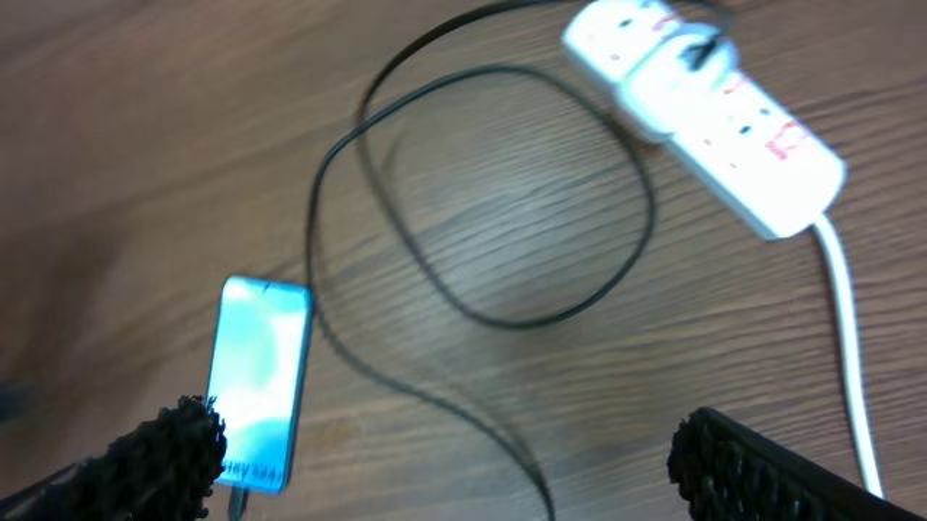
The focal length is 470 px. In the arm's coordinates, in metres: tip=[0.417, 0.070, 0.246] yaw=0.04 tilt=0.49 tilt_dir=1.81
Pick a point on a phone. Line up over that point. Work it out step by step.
Phone: pixel (265, 308)
Where the gripper would land: (497, 322)
Offset right in the picture ≈ -0.178 m
Offset up in the picture ≈ 0.008 m
Picture right, in the arm's axes = (cos(yaw), sin(yaw)) = (cos(0.04), sin(0.04)) = (0.999, 0.040)
Picture up, in the arm's axes = (-sin(yaw), cos(yaw)) = (-0.040, 0.999)
Move = offset right × picture right + offset up × picture up = -0.178 × (0.999, 0.040) + 0.008 × (-0.040, 0.999) = (-0.178, 0.001) m
Target = tip + move = (0.417, 0.070) + (-0.178, 0.001) = (0.239, 0.071) m
Length of the move = √((-0.178)² + 0.001²) = 0.178 m
Already lined up (within 0.02 m)? 0.178 ≥ 0.02, so no
